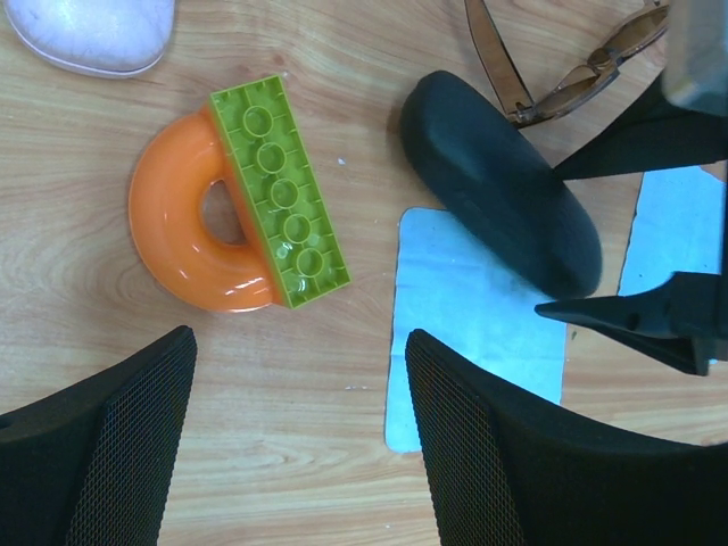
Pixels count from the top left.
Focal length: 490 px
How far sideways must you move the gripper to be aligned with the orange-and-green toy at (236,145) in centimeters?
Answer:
2.8 cm left.
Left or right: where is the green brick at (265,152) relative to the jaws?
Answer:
Left.
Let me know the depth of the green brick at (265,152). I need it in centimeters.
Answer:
Approximately 21.0 cm.
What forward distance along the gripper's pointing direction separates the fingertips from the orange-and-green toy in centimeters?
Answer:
Approximately 9.3 cm.
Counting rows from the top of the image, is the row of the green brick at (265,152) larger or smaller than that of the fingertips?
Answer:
Smaller.
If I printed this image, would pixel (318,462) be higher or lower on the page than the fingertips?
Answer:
Lower.
